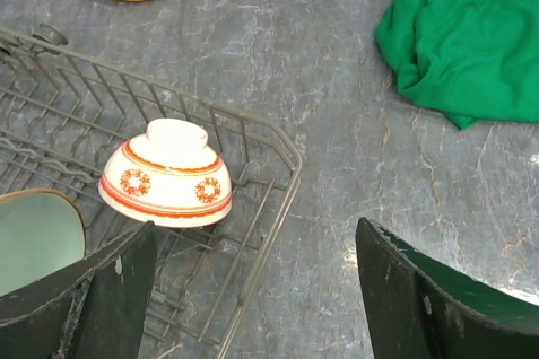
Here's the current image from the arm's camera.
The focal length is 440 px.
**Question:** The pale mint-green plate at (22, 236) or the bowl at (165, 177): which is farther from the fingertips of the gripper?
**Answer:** the pale mint-green plate

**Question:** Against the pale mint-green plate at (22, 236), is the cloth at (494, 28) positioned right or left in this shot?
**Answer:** right

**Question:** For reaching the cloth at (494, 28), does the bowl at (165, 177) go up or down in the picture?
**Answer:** up

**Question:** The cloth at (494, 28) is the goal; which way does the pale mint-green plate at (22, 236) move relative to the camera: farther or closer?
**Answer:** farther

